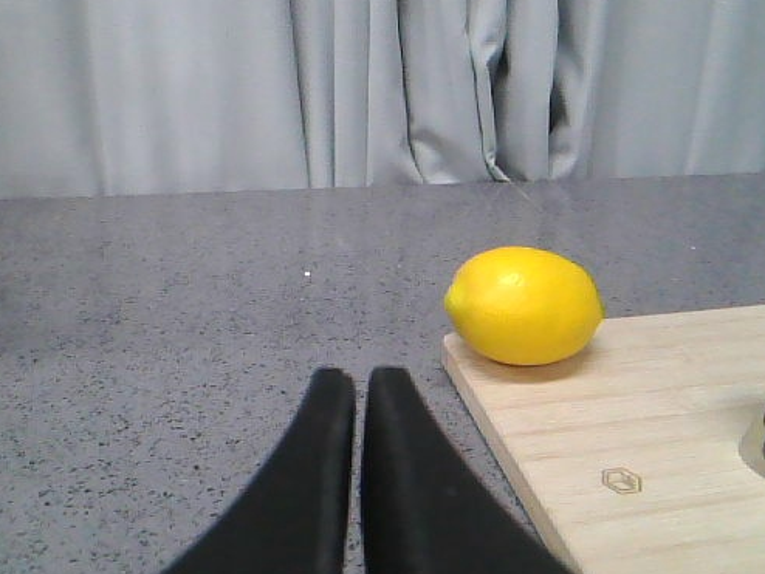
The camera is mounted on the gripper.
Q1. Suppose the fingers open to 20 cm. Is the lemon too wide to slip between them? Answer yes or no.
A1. No

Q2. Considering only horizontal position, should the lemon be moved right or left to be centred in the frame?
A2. Left

